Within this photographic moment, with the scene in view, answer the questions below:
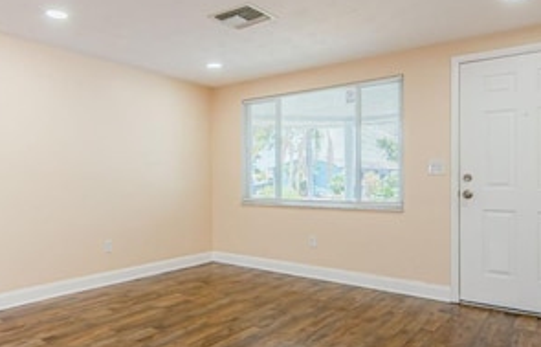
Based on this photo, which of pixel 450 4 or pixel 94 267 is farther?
pixel 94 267

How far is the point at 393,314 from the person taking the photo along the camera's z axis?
3.73 m

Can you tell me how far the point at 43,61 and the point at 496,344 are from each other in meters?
4.22

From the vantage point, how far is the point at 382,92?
478cm

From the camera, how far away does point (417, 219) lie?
14.6 ft

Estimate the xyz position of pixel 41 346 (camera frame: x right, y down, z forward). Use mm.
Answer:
(-1518, 1137, 2657)

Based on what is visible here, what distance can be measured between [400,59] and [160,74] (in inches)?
100

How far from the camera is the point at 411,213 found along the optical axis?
4.48 m

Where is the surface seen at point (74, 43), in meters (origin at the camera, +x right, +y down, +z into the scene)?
(-1.79, -1.16, 3.86)

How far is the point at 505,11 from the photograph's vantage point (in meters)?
3.66

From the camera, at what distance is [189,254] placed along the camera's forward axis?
217 inches

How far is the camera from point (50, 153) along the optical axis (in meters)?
3.90

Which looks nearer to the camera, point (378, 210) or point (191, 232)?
point (378, 210)

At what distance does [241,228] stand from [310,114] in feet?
5.38

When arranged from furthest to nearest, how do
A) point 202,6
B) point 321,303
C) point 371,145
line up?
1. point 371,145
2. point 321,303
3. point 202,6

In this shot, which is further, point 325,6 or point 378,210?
point 378,210

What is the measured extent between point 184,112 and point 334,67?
185 cm

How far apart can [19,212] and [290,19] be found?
277 centimetres

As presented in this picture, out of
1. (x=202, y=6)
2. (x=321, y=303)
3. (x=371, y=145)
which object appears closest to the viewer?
(x=202, y=6)

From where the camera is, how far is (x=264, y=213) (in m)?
5.50

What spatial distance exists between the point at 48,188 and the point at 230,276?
2.19 m

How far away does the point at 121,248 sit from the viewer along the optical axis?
15.1 ft

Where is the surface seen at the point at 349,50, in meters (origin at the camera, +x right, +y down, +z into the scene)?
(0.68, -1.14, 4.47)
